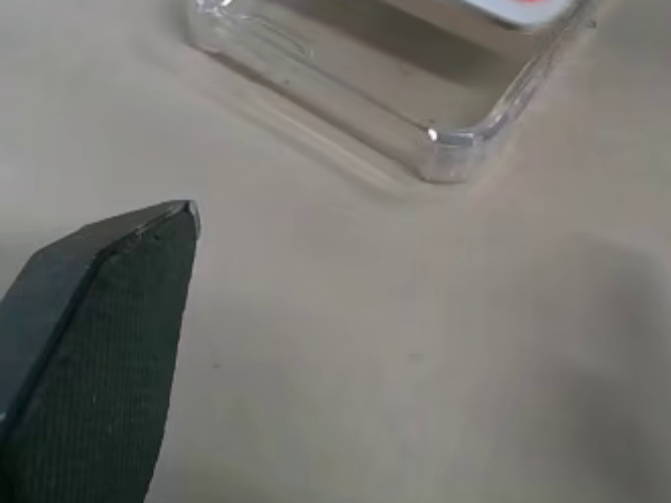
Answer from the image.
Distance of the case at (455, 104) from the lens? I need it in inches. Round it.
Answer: 5 inches.
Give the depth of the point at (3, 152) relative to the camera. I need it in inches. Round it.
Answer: 5 inches.
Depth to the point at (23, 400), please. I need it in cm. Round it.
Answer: 6 centimeters.
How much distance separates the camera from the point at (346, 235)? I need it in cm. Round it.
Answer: 12 centimeters.
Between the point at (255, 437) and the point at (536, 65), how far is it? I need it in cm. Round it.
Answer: 8 centimeters.
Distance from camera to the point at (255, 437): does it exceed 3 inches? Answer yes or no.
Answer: Yes.
